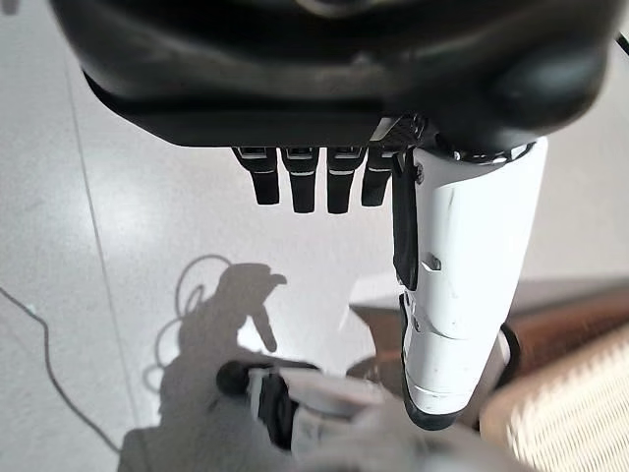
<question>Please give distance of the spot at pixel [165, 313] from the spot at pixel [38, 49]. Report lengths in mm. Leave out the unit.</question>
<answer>561</answer>
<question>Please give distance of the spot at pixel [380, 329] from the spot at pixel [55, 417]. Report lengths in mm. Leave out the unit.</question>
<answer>529</answer>
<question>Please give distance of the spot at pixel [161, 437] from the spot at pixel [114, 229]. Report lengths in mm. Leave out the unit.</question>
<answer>341</answer>
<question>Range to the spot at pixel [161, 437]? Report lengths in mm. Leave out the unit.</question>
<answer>481</answer>
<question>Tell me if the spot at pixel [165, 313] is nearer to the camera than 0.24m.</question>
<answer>no</answer>
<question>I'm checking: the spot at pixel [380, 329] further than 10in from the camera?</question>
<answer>yes</answer>
